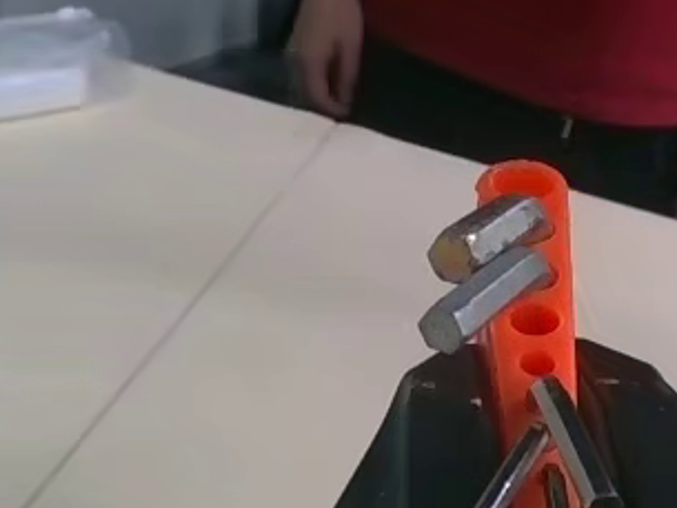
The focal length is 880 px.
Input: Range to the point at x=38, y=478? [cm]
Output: The point at x=38, y=478 sits about 31.9 centimeters away.
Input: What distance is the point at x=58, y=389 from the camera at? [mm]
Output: I'd estimate 363 millimeters.
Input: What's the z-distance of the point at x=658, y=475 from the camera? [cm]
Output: That's 6.7 centimeters.
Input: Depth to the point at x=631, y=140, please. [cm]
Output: It's about 82.2 centimeters away.
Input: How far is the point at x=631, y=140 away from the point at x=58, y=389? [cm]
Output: I'd say 62.4 centimeters.
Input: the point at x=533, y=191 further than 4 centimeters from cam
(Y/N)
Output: Y
